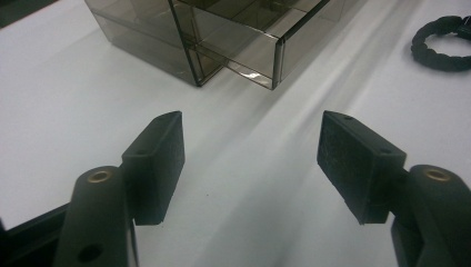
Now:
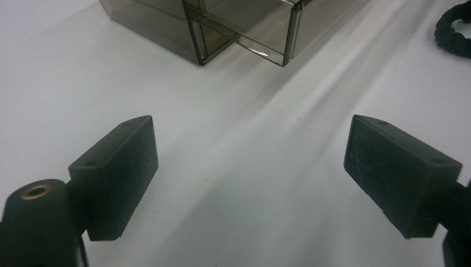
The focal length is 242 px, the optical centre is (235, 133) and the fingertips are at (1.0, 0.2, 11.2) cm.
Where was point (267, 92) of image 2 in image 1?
[260, 110]
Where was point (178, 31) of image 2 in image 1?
[175, 56]
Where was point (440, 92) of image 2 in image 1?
[417, 104]
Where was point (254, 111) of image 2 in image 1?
[250, 128]
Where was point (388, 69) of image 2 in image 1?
[370, 84]
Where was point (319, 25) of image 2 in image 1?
[303, 49]
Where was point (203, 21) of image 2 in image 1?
[199, 49]
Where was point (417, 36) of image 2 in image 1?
[396, 50]
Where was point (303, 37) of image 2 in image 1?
[289, 62]
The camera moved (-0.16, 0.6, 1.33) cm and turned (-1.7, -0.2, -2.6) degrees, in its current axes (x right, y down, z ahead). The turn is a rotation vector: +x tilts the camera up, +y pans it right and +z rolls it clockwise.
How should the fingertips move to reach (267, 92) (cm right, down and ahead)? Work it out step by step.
Same point in image 1: (260, 110)
Lens distortion: small
Without the rotation = (260, 110) rotated by (1.7, 0.2, 2.6) degrees = (262, 104)
Disparity in y = 104 - 92 = 12 px
Pixels from centre = 104 - 133 = -29 px
Depth = (focal length · move down - pixels from centre · move ahead) / disparity = (242 · 0.6 - (-29) · 1.33) / 12 = (145.2 - (-38.57)) / 12 = 183.77 / 12 = 15.3 cm
Right of the camera = (x - centre x) · depth / focal length = (267 - 235) · 15.3 / 242 = 2.0 cm
Down from the camera = (y - centre y) · depth / focal length = (92 - 133) · 15.3 / 242 = -2.6 cm
Offset = (right, down, depth) - fingertips = (2.0, -2.6, 15.3) - (1.0, 0.2, 11.2) = (1.0, -2.8, 4.1) cm
If I closed now, would that point be between the fingertips? no
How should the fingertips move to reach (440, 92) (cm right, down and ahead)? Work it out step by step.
Same point in image 1: (417, 104)
Lens distortion: small
Without the rotation = (417, 104) rotated by (1.7, 0.2, 2.6) degrees = (420, 105)
Disparity in x = 420 - 440 = -20 px
Pixels from centre = 420 - 235 = 185 px
Depth = (focal length · move right - pixels from centre · move ahead) / disparity = (242 · (-0.16) - 185 · 1.33) / (-20) = (-38.72 - 246.05) / (-20) = -284.77 / (-20) = 14.2 cm
Right of the camera ≈ 12.2 cm
Down from the camera ≈ -2.4 cm
Offset = (right, down, depth) - fingertips = (12.2, -2.4, 14.2) - (1.0, 0.2, 11.2) = (11.2, -2.6, 3.0) cm
If I closed now, would that point be between the fingertips? no
